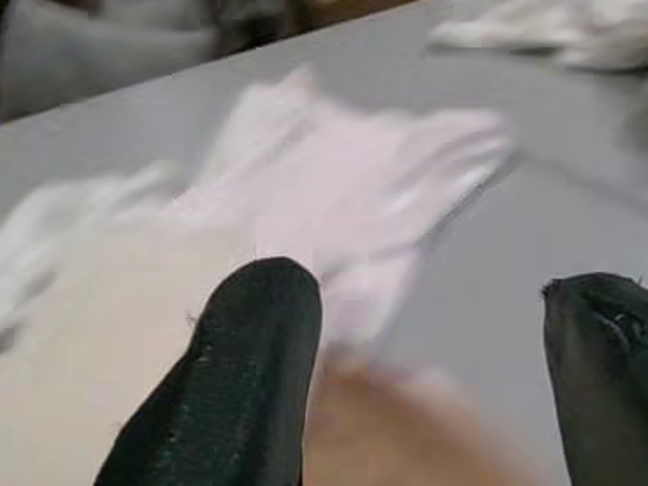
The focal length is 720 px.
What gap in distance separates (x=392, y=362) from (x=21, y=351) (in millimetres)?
142

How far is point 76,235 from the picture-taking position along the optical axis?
40.7 cm

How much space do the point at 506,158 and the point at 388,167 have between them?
0.074m

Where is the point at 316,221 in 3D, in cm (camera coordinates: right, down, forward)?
(-0.3, -1.1, 37.8)

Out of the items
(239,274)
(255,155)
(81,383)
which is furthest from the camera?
(255,155)

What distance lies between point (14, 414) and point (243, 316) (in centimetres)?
19.5

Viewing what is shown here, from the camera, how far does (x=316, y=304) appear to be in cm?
10.1

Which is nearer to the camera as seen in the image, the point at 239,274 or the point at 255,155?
the point at 239,274

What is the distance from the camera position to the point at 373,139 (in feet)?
1.469

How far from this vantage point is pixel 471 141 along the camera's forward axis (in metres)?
0.417

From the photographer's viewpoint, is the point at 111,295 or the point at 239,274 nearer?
the point at 239,274

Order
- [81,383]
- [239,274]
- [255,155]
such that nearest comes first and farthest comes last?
[239,274]
[81,383]
[255,155]

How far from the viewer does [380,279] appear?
33.8 cm

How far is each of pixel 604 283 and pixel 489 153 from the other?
34.3cm

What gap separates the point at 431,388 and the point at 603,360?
206 mm

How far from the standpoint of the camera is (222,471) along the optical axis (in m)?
0.061

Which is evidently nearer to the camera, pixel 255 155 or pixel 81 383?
pixel 81 383

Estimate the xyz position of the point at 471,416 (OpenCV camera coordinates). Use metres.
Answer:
(0.055, 0.065, 0.263)

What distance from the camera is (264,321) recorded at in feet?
0.265

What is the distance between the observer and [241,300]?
86 millimetres

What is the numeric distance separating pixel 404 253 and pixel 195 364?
28.9 cm

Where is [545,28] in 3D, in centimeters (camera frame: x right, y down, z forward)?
(17.3, -16.7, 54.6)

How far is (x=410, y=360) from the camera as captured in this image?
29.3cm
